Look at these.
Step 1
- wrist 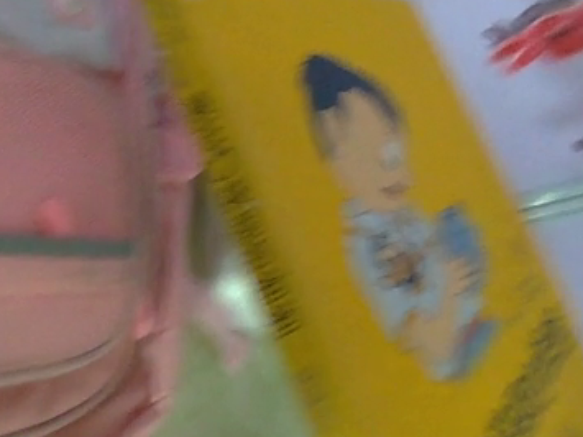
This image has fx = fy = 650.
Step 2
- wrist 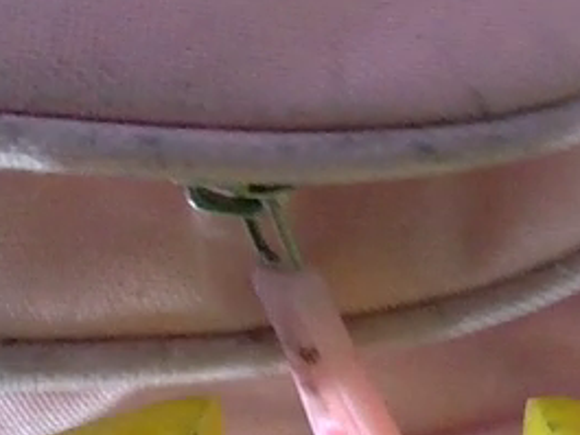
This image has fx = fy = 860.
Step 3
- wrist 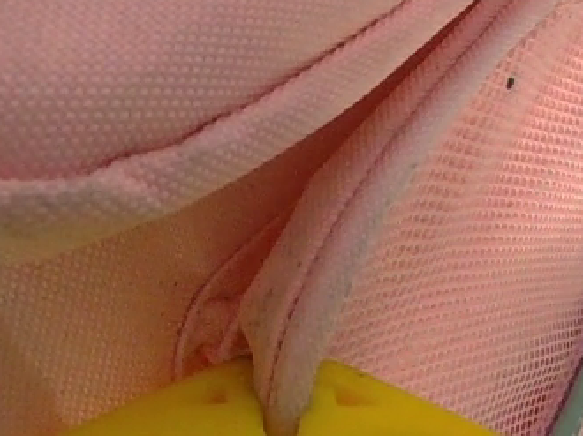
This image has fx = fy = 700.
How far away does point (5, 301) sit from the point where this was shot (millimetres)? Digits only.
78
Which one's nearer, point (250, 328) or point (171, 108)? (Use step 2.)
point (171, 108)
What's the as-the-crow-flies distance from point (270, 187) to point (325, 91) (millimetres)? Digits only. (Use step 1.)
48
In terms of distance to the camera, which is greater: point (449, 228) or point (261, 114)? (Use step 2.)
point (449, 228)
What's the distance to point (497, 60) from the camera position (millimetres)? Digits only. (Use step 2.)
80
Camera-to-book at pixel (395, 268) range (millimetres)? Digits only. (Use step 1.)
180
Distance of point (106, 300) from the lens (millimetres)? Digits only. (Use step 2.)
97
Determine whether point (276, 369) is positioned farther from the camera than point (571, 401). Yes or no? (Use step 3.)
no
